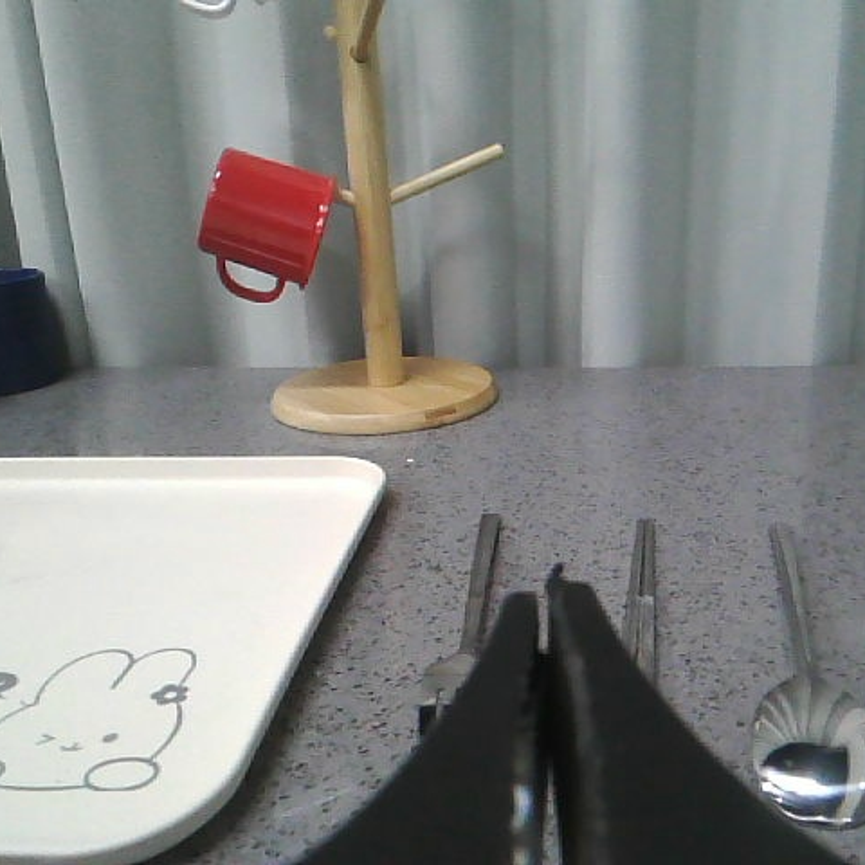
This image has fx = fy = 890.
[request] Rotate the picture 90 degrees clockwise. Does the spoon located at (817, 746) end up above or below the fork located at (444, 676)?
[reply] below
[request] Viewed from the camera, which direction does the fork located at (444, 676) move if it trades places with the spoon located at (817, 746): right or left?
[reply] right
